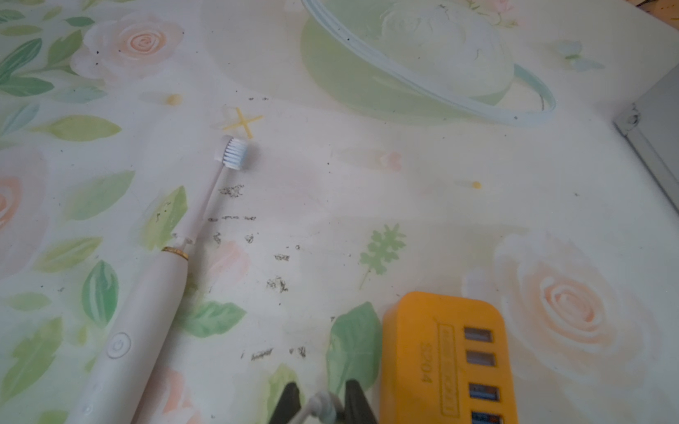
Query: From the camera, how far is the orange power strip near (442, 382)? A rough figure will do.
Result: About 11 centimeters.
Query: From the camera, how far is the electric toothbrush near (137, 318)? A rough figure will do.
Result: About 13 centimeters.
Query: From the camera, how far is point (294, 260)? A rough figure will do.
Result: About 16 centimeters.
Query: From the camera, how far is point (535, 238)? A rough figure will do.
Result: About 19 centimeters.
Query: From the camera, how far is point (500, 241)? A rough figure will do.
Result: About 18 centimeters.
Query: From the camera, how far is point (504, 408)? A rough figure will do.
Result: About 11 centimeters.
